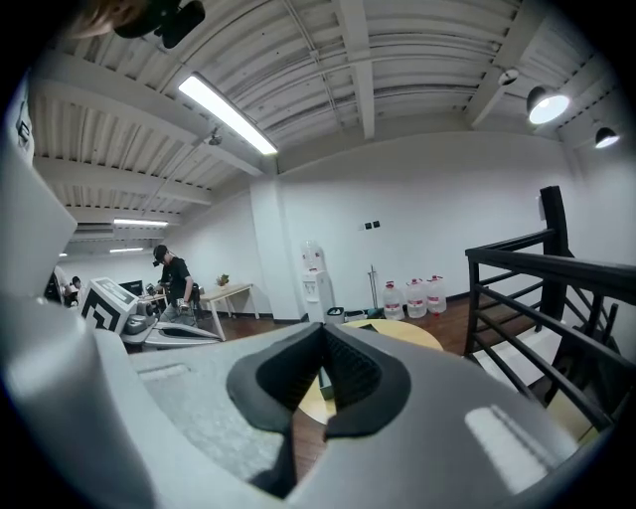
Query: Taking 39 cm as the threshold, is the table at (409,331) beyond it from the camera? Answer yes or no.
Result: yes
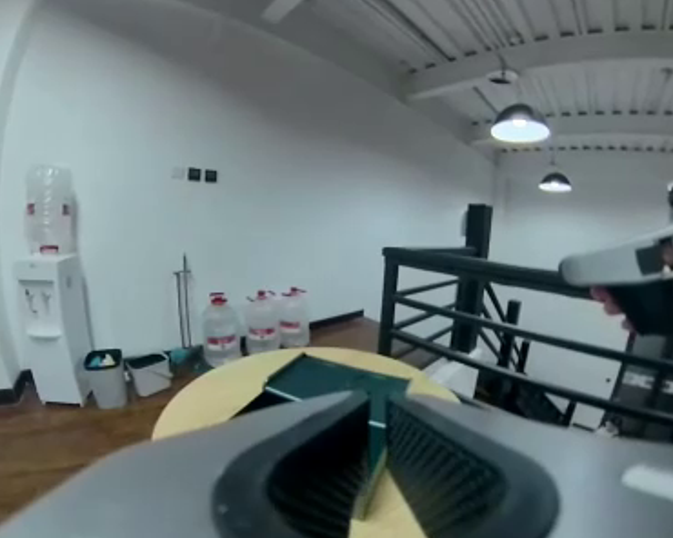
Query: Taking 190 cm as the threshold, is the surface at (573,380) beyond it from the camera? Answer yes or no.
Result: yes
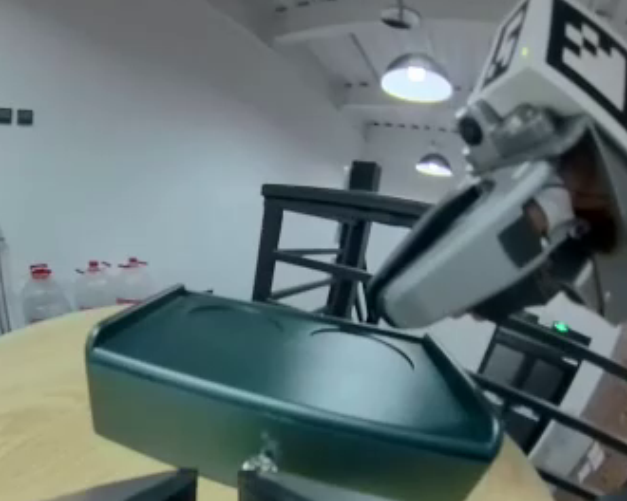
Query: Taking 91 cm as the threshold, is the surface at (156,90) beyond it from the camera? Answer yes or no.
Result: yes
